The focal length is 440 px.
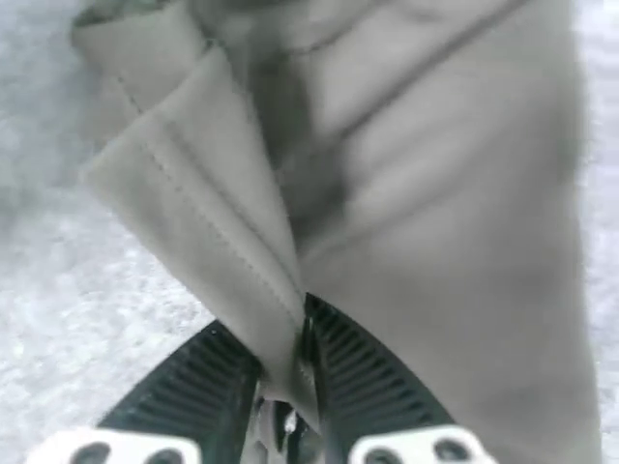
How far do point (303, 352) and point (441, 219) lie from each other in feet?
0.233

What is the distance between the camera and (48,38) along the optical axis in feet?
0.435

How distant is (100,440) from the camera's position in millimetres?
72

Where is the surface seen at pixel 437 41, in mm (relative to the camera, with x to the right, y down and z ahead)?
(42, -60, 139)

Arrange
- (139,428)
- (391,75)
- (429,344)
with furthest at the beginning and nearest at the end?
(429,344)
(391,75)
(139,428)

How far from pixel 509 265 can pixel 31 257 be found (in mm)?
179

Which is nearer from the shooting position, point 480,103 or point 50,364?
point 480,103

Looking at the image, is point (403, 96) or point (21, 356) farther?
point (21, 356)

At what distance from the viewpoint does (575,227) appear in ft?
0.540

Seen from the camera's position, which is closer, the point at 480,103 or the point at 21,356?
the point at 480,103

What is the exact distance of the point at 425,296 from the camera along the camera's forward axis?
16.6 centimetres

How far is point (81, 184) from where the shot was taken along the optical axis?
156 mm

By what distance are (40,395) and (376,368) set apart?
0.554 feet

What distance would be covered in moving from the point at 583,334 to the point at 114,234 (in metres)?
0.191

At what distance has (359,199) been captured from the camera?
0.496ft

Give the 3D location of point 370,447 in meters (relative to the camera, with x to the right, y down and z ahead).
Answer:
(0.011, 0.036, 0.073)

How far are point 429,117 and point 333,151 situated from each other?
3.4 cm

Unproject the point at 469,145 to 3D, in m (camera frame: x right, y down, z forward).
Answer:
(0.054, -0.028, 0.146)

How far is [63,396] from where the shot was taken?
0.636 feet

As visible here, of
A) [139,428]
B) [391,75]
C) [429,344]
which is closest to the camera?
[139,428]

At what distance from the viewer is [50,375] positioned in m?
0.189

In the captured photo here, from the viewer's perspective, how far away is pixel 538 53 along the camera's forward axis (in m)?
0.144
